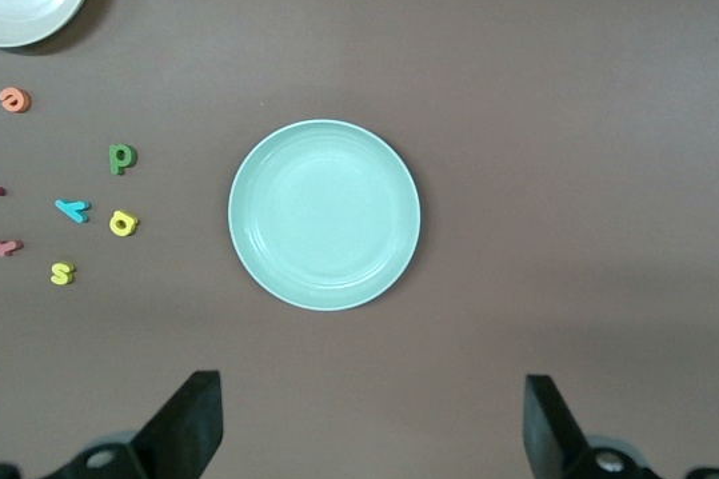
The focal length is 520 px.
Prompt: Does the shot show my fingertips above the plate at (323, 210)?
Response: no

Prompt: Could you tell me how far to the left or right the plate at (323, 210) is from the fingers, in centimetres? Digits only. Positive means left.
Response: +7.9

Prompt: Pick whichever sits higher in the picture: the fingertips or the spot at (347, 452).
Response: the fingertips

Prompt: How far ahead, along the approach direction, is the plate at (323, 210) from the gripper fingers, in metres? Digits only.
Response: 0.391

